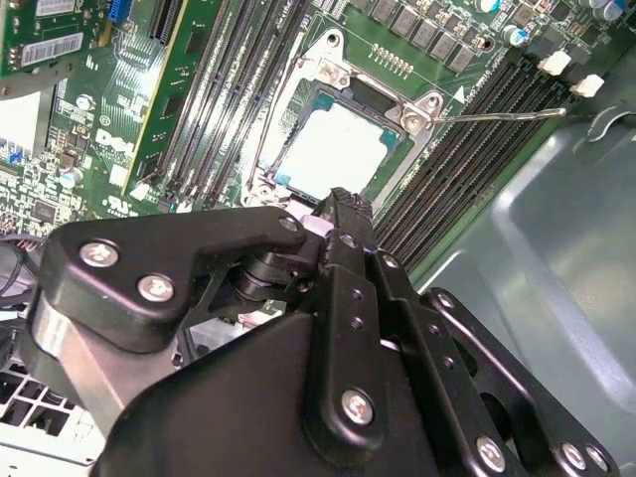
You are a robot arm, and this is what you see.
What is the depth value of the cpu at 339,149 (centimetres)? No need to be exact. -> Estimated at 20 cm.
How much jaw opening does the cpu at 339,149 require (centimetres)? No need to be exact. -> Approximately 4 cm.
